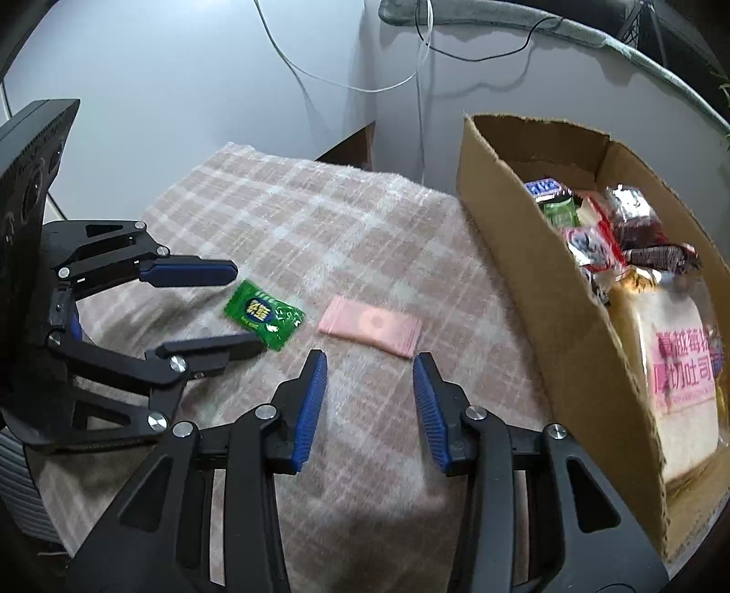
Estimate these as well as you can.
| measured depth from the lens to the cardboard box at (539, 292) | 10.6 centimeters. |
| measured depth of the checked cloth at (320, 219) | 18.9 centimeters. |
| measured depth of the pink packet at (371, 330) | 13.4 centimeters. |
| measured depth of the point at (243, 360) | 13.4 centimeters. |
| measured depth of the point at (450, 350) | 12.9 centimeters. |
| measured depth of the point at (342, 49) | 39.3 centimeters. |
